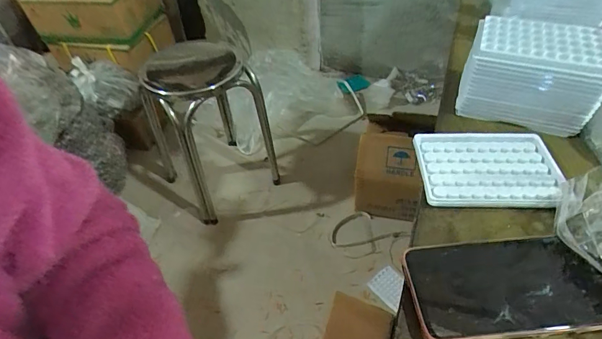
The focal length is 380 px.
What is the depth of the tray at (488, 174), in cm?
37.5
